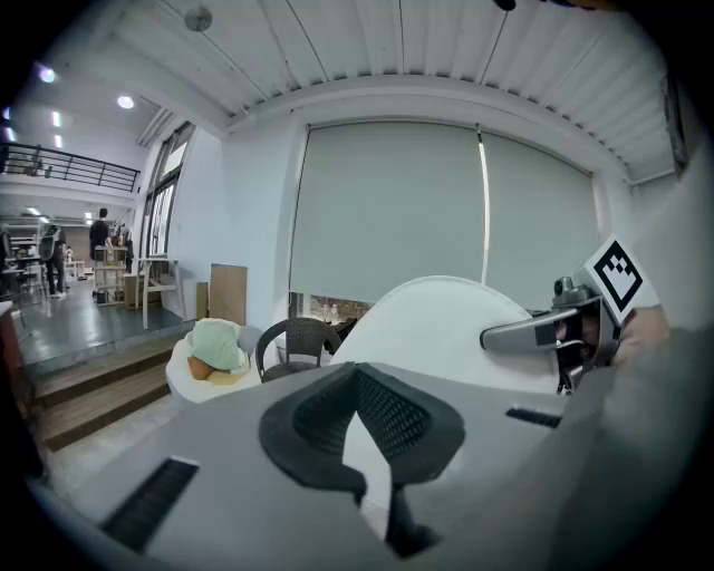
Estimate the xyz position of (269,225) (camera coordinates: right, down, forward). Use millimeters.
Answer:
(-796, -533, 1404)

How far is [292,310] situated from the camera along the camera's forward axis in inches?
69.17

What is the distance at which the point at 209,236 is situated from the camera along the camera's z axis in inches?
63.78

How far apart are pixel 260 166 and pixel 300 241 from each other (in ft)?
3.042

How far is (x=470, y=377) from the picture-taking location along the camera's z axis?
6.15 inches

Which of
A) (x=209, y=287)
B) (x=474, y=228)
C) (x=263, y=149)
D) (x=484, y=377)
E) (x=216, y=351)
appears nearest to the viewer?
(x=484, y=377)

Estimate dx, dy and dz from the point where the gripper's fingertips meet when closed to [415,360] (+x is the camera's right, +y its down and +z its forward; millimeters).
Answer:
(60, 36, 69)

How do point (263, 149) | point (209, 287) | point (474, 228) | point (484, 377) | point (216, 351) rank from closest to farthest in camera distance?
point (484, 377)
point (216, 351)
point (474, 228)
point (263, 149)
point (209, 287)

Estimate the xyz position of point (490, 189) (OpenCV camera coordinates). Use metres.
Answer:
(1.219, -0.863, 1.172)

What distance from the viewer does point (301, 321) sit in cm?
122.2

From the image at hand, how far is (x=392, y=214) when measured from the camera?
1.383 meters

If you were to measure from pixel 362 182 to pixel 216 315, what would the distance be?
213.7cm

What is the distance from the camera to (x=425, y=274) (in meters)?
1.352

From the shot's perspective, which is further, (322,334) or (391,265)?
(391,265)

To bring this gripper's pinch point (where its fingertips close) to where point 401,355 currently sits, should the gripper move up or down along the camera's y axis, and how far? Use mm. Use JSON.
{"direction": "down", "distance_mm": 31}

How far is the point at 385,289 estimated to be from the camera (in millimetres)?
1431

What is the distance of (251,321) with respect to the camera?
1542 millimetres

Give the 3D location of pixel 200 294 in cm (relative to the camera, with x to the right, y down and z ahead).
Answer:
(-193.8, 14.1, 165.3)

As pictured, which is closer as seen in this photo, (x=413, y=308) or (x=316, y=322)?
(x=413, y=308)

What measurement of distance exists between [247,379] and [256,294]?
781 mm

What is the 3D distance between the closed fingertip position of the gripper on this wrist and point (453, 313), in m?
0.125

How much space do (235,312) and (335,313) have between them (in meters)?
1.117

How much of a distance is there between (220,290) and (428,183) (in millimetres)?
2393

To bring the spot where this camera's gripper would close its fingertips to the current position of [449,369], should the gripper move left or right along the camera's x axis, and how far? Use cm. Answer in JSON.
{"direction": "right", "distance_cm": 9.8}

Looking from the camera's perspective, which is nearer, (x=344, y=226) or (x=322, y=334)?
(x=322, y=334)

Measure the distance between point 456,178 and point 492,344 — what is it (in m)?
1.658

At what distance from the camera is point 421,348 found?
0.596 ft
